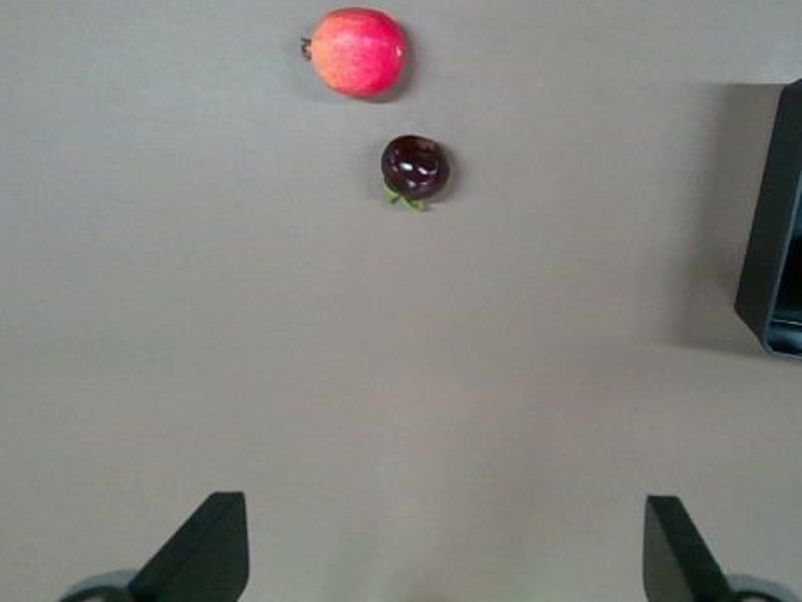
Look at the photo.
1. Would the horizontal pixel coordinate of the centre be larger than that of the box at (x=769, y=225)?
no
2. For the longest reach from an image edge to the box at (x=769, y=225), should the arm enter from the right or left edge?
left
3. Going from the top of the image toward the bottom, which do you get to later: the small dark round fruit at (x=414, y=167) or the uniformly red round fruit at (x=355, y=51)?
the small dark round fruit
